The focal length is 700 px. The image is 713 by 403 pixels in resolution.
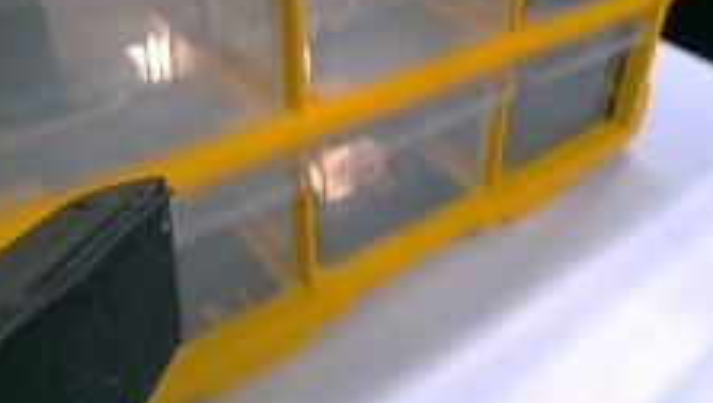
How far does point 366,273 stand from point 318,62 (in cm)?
11.7

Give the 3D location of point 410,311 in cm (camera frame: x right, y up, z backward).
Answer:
(2.8, -5.5, -34.9)

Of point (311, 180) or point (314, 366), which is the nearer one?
point (311, 180)

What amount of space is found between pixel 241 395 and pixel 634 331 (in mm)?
190

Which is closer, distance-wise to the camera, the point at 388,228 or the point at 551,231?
the point at 388,228

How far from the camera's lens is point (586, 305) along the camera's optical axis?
1.151 ft

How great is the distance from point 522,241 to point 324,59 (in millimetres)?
178

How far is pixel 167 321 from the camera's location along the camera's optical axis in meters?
0.091

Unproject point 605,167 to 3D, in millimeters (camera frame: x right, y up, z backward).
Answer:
(164, 22, -441)

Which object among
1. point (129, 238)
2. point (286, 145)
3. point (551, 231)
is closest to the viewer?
point (129, 238)

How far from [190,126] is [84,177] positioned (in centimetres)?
3.7

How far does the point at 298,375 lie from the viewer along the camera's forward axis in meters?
0.321

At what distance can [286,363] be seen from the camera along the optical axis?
326mm

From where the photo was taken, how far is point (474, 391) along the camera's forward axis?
1.025 feet

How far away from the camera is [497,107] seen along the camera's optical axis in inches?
13.80

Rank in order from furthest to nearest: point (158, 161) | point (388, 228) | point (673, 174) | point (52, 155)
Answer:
point (673, 174) > point (388, 228) > point (158, 161) > point (52, 155)

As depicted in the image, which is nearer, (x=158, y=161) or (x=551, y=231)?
(x=158, y=161)

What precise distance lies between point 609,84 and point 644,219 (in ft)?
0.290

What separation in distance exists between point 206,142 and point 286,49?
0.143ft

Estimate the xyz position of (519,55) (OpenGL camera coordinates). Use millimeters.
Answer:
(81, 72, -335)

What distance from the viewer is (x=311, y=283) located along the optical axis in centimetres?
32.6

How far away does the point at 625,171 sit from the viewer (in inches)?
17.28

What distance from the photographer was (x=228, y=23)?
233 millimetres
